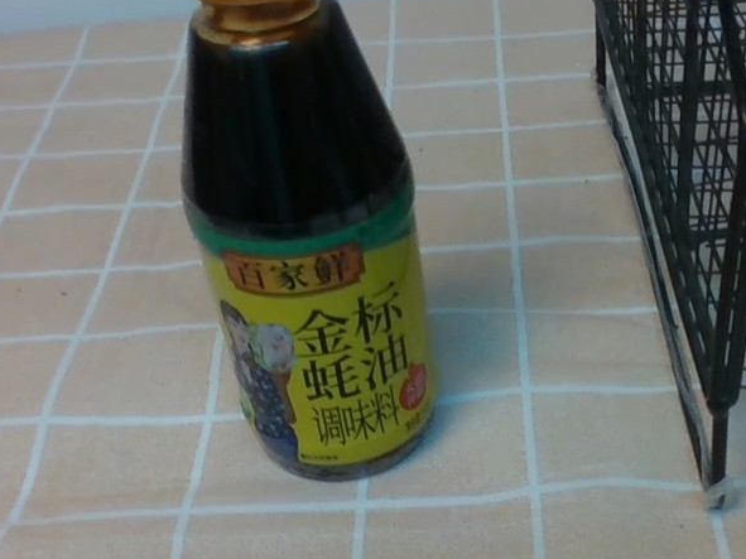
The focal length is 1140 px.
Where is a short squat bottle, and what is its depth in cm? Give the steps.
Location: (304, 234)
Opposite edges: (184, 199), (412, 174)
Size in the image = sqrt((412 - 184)^2 + (199 - 174)^2) = 229 px
Actual size: about 5.5 cm
Depth = focal length * actual size / size in the image = 1140 * 5.5 / 229 = 27.4 cm
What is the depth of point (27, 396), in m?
0.353
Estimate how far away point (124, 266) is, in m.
0.402
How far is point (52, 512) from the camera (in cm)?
31.5
